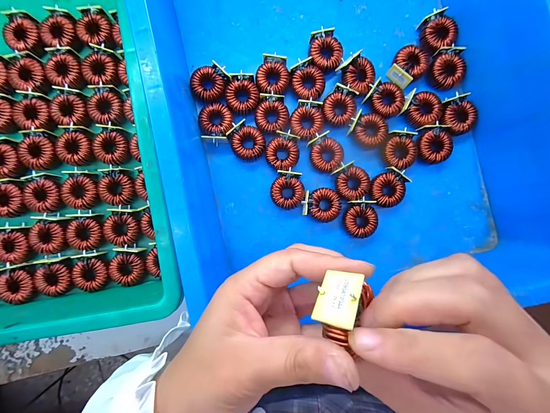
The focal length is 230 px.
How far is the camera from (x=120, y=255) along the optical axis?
244 millimetres

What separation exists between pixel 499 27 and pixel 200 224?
0.33 meters

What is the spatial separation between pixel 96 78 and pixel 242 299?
277mm

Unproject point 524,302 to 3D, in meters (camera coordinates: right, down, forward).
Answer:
(0.187, 0.072, 0.174)

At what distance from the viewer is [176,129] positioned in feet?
0.58

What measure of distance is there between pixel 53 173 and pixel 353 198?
32.1cm

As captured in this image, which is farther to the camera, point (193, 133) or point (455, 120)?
point (455, 120)

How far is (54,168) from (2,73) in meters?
0.11

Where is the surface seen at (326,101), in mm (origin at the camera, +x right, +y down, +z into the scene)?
(56, -113, 251)

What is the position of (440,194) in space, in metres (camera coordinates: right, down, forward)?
(0.188, -0.014, 0.264)

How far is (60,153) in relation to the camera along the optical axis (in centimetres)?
24.3

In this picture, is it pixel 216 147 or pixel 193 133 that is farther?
pixel 216 147

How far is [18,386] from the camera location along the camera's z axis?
0.87 metres

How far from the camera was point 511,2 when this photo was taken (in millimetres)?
204

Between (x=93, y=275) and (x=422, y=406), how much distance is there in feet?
0.95

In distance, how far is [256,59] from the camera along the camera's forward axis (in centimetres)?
26.4

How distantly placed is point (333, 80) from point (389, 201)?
0.494 ft

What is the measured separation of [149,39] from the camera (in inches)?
6.78

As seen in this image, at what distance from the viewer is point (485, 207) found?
0.862 feet

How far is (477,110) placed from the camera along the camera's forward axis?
0.25 meters
